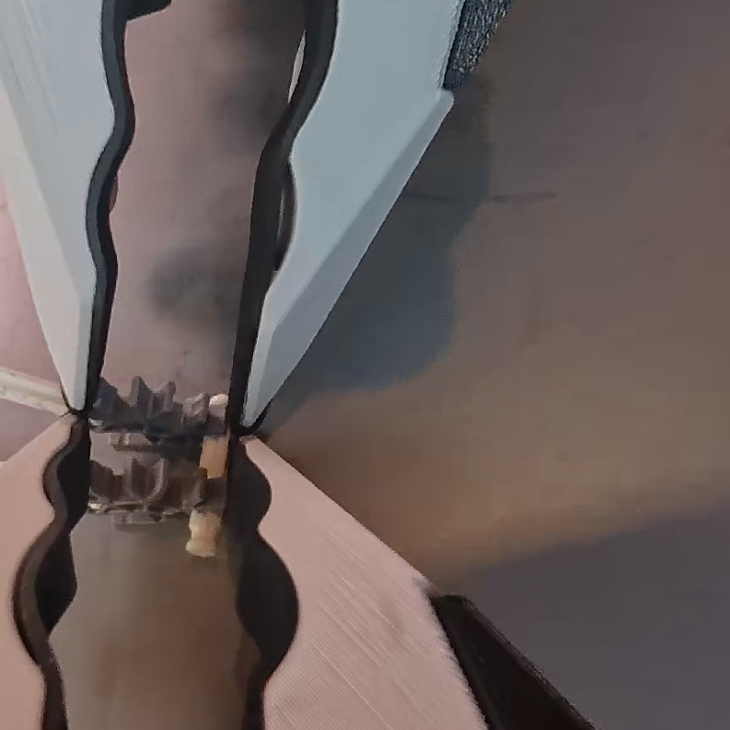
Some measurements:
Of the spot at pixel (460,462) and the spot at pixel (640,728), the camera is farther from the spot at pixel (460,462).
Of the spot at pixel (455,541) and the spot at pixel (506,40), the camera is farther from the spot at pixel (506,40).
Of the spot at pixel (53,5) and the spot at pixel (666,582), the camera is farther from the spot at pixel (666,582).
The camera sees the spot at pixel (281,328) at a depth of 136 millimeters.
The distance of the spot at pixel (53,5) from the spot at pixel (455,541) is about 111 millimeters.
